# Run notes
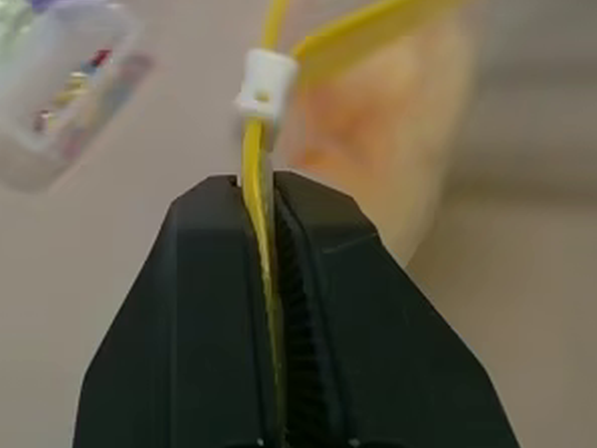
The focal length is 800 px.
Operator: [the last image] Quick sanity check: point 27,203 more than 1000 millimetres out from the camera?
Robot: No.
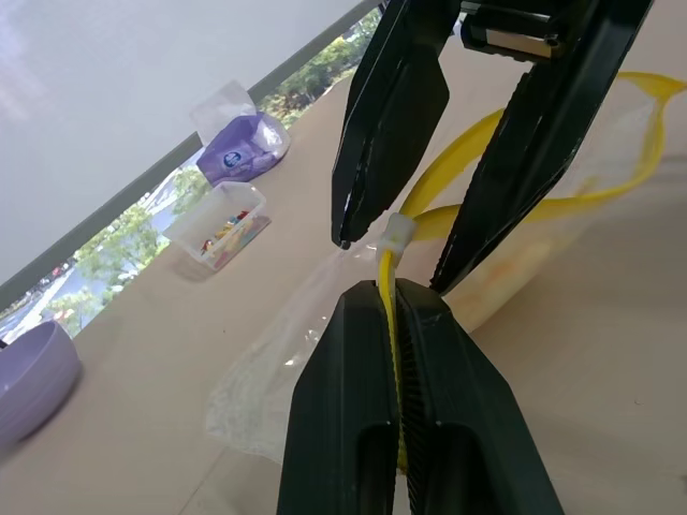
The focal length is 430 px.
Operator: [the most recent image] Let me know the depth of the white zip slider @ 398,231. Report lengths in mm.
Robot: Approximately 98 millimetres.
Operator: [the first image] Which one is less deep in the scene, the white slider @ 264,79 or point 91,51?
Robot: The white slider @ 264,79.
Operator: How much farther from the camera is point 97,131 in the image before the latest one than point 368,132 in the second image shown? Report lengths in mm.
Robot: 341 millimetres.
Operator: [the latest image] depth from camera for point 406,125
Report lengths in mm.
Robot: Approximately 113 millimetres.
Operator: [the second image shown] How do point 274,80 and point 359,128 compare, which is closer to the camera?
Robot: Point 359,128.
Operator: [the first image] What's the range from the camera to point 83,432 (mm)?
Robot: Approximately 63 millimetres.
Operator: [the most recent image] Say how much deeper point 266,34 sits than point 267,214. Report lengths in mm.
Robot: Approximately 467 millimetres.
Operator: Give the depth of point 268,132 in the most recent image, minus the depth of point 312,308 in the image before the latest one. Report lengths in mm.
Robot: 457 millimetres.
